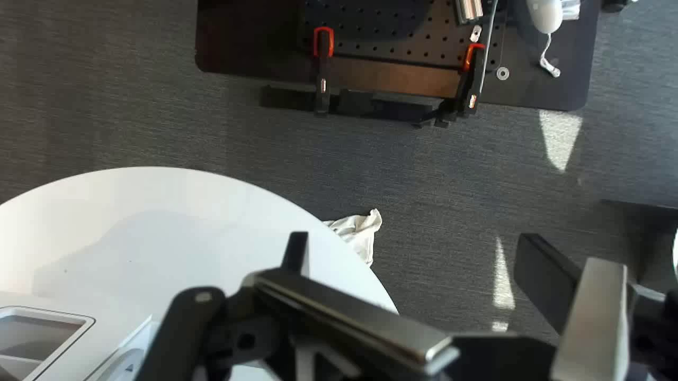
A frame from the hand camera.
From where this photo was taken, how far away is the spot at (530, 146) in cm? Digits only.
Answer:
146.1
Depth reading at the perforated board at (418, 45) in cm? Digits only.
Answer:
56.6
